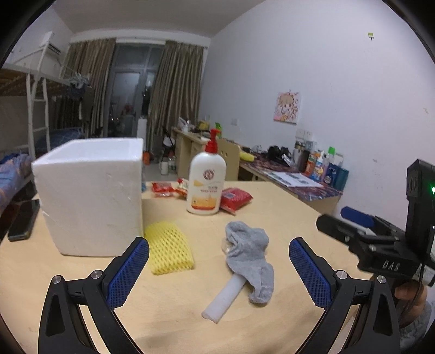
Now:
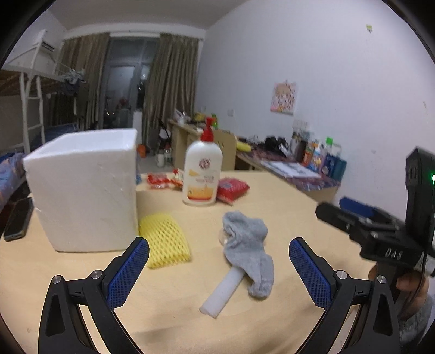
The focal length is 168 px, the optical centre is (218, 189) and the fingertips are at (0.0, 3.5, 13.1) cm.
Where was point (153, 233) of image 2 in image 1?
[158, 240]
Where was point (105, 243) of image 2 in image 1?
[110, 249]
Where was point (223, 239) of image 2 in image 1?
[225, 248]
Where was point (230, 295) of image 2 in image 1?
[232, 301]
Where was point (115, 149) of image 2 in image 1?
[123, 159]
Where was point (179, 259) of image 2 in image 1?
[183, 266]
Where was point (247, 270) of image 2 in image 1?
[248, 278]
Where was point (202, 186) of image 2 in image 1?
[206, 196]
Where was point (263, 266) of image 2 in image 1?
[264, 274]
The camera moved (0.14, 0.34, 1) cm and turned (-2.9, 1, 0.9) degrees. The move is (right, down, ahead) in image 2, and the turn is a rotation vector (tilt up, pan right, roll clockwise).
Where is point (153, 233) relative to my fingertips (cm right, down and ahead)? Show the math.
Same point in image 1: (158, 240)
Lens distortion: small
With the camera's turn undone = (158, 240) rotated by (2.9, -1, -0.9) degrees = (156, 232)
Shift in x = 156 - 153 = 3 px, too small to triangulate
Estimated depth ≈ 24.4 cm
Right of the camera ≈ -10.2 cm
Down from the camera ≈ 6.9 cm
Offset = (right, down, depth) - fingertips = (-10.2, 6.9, 24.4) - (0.0, 3.5, 13.1) = (-10.2, 3.4, 11.3) cm
Would the fingertips close on that exact spot? no
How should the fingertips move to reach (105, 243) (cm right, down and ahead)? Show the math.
Same point in image 1: (110, 249)
Lens distortion: too large to triangulate
Estimated depth ≈ 20.4 cm
Right of the camera ≈ -17.4 cm
Down from the camera ≈ 8.3 cm
Offset = (right, down, depth) - fingertips = (-17.4, 8.3, 20.4) - (0.0, 3.5, 13.1) = (-17.4, 4.8, 7.3) cm
Would the fingertips close on that exact spot? no
